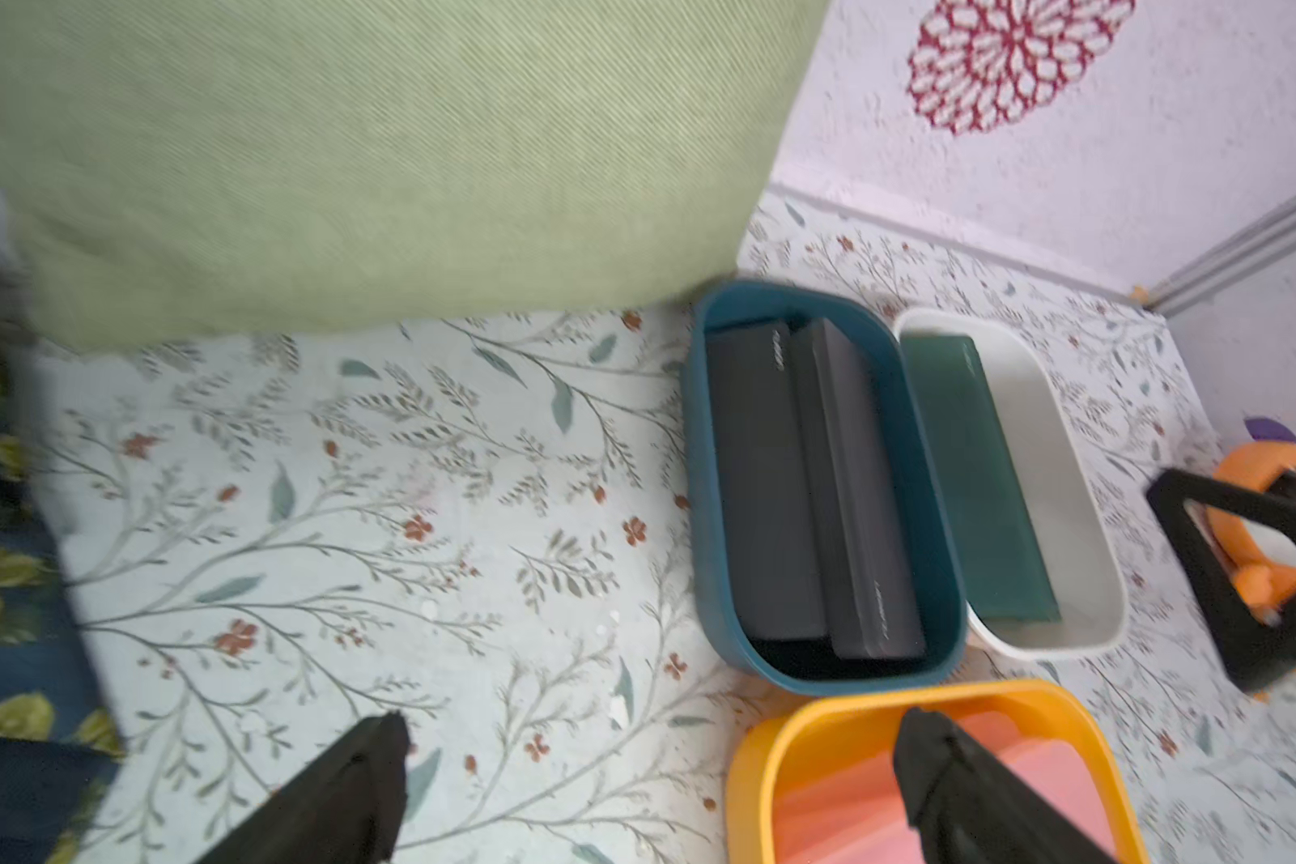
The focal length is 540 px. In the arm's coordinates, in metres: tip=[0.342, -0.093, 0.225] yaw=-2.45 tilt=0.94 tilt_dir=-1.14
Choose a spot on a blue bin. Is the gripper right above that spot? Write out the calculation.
Blue bin: pixel (699, 474)
Going straight down, the gripper lands at: (522, 715)
Offset right in the image: about 0.082 m
Offset up in the image: about 0.120 m
Image right, in the arm's axes = (cos(yaw), sin(yaw)) = (cos(-2.45), sin(-2.45)) = (-0.770, -0.638)
Image up, in the arm's axes = (-sin(yaw), cos(yaw)) = (0.638, -0.770)
Move = offset right * image right + offset up * image up = 0.082 * (-0.770, -0.638) + 0.120 * (0.638, -0.770) = (0.013, -0.145) m
Target = tip + move = (0.342, -0.093) + (0.013, -0.145) = (0.355, -0.238) m
Distance to move = sqrt(0.013^2 + (-0.145)^2) = 0.146 m
Lined up (within 0.02 m)? 0.146 >= 0.02, so no
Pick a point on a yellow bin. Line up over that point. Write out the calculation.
Yellow bin: pixel (748, 794)
Going straight down, the gripper lands at: (522, 715)
Offset right in the image: about 0.105 m
Offset up in the image: about -0.032 m
Image right, in the arm's axes = (cos(yaw), sin(yaw)) = (cos(-2.45), sin(-2.45)) = (-0.770, -0.638)
Image up, in the arm's axes = (-sin(yaw), cos(yaw)) = (0.638, -0.770)
Move = offset right * image right + offset up * image up = 0.105 * (-0.770, -0.638) + (-0.032) * (0.638, -0.770) = (-0.101, -0.042) m
Target = tip + move = (0.342, -0.093) + (-0.101, -0.042) = (0.241, -0.135) m
Distance to move = sqrt((-0.101)^2 + (-0.042)^2) = 0.109 m
Lined up to begin with (within 0.02 m)? 0.109 >= 0.02, so no
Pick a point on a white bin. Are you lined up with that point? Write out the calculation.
White bin: pixel (1080, 495)
Going straight down, the gripper lands at: (522, 715)
Offset right in the image: about 0.389 m
Offset up in the image: about 0.139 m
Image right, in the arm's axes = (cos(yaw), sin(yaw)) = (cos(-2.45), sin(-2.45)) = (-0.770, -0.638)
Image up, in the arm's axes = (-sin(yaw), cos(yaw)) = (0.638, -0.770)
Move = offset right * image right + offset up * image up = 0.389 * (-0.770, -0.638) + 0.139 * (0.638, -0.770) = (-0.211, -0.355) m
Target = tip + move = (0.342, -0.093) + (-0.211, -0.355) = (0.131, -0.448) m
Distance to move = sqrt((-0.211)^2 + (-0.355)^2) = 0.413 m
Lined up (within 0.02 m)? 0.413 >= 0.02, so no
